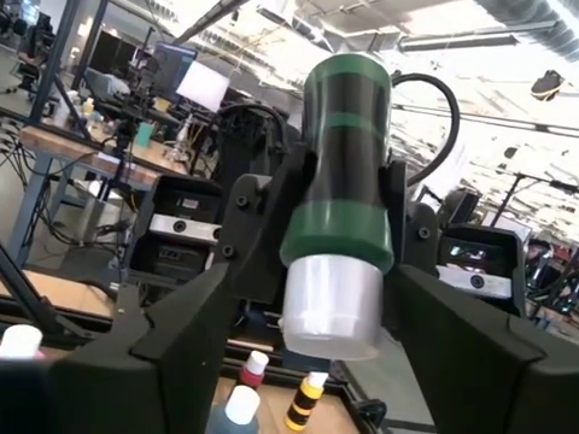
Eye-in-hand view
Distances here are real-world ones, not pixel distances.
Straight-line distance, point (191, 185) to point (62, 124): 1.921 meters.
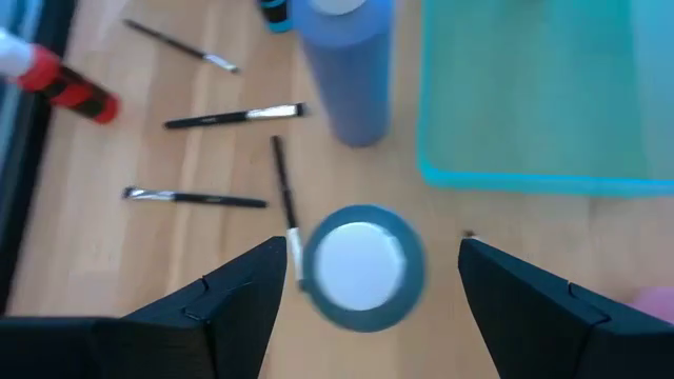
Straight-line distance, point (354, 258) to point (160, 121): 0.283 meters.
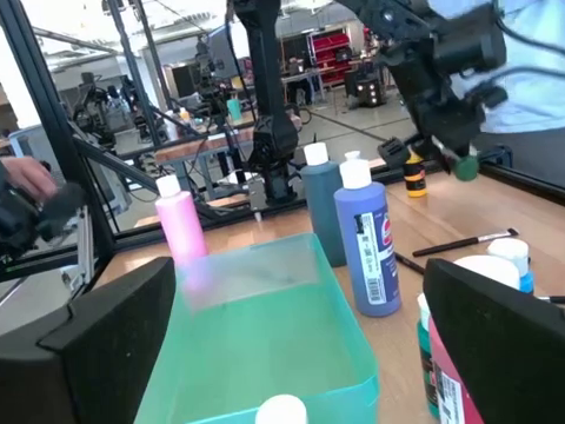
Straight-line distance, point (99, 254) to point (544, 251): 0.711 meters.
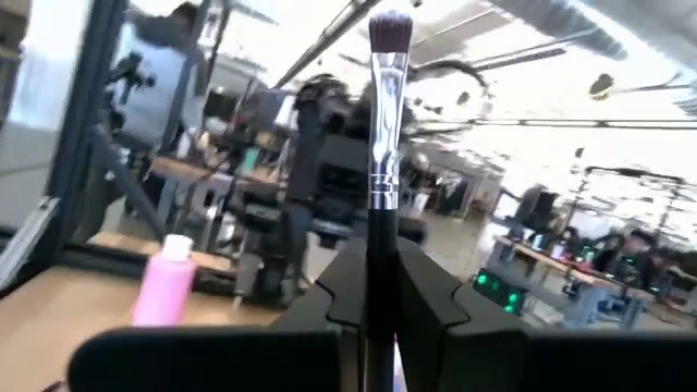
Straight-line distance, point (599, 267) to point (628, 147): 1.642 meters.
